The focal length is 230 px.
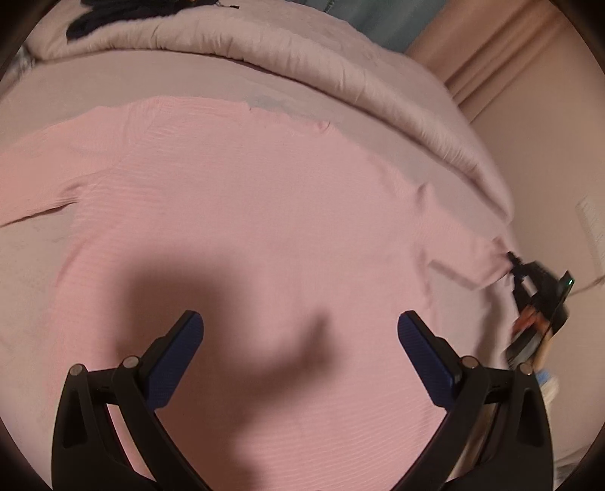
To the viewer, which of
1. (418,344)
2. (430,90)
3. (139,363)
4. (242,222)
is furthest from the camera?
(430,90)

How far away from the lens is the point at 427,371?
0.075 meters

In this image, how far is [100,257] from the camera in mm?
113

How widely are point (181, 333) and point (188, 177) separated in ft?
0.416

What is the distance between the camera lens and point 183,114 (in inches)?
7.31

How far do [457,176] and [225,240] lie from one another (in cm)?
50.6

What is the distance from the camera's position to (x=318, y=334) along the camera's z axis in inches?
6.24

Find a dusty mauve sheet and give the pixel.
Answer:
(45, 286)

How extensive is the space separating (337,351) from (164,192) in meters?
0.175

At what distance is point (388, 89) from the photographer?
318 millimetres

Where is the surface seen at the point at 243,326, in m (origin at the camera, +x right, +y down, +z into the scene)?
(-0.037, 0.050, 0.141)

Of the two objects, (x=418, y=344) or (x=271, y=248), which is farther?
(x=271, y=248)

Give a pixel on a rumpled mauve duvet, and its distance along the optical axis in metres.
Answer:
[302,56], 0.262 metres

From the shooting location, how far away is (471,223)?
353 millimetres

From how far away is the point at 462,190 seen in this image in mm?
399

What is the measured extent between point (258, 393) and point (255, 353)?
2.7cm

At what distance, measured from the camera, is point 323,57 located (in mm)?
271

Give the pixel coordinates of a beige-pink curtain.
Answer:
[503, 56]

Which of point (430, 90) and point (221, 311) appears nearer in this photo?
point (221, 311)

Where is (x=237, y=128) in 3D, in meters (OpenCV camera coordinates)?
(-0.064, -0.119, 0.205)
